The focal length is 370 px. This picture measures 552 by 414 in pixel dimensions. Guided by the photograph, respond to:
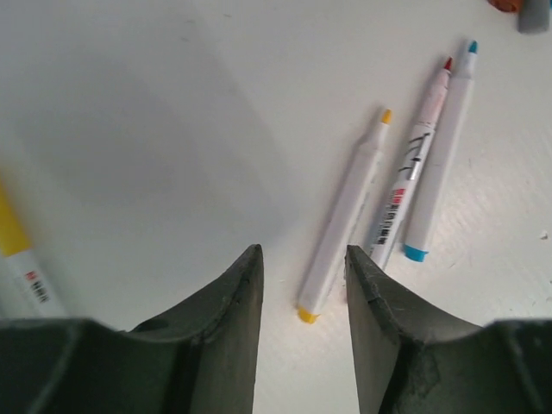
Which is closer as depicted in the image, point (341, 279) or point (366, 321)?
point (366, 321)

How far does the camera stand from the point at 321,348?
0.20 metres

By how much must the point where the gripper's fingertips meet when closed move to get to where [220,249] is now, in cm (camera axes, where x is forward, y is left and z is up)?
(3.7, 3.9, -0.3)

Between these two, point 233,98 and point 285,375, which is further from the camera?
point 285,375

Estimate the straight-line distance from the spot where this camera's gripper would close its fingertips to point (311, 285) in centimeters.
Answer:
4.6

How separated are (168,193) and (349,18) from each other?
119 millimetres

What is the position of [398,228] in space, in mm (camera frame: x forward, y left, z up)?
(180, -62, -11)

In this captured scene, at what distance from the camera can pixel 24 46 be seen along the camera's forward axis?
6.63 inches

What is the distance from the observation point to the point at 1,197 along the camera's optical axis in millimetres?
175

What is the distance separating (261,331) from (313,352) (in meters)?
0.03

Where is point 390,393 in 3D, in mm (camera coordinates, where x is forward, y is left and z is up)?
(65, -21, -34)

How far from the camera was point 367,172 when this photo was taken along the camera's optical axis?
178 mm

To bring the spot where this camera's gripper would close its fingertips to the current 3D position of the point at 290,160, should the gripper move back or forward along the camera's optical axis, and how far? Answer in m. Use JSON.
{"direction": "forward", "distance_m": 0.032}

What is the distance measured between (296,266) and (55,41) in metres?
0.15

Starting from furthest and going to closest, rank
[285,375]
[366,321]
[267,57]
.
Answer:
1. [285,375]
2. [267,57]
3. [366,321]

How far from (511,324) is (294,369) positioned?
18.3cm

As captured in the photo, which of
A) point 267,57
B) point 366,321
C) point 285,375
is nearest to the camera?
point 366,321

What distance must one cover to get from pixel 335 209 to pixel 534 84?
0.400 feet

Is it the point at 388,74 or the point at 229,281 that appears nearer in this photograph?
the point at 229,281

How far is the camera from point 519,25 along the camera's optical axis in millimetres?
173

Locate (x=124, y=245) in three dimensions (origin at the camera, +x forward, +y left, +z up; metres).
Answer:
(0.184, 0.072, -0.018)

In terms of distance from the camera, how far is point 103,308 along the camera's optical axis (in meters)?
0.19

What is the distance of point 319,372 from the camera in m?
0.20

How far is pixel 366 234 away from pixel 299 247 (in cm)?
3.5

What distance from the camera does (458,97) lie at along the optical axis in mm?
171

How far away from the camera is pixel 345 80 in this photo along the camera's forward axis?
17.6cm

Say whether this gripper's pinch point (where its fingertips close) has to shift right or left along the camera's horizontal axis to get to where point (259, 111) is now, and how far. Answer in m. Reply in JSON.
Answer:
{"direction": "left", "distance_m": 0.020}
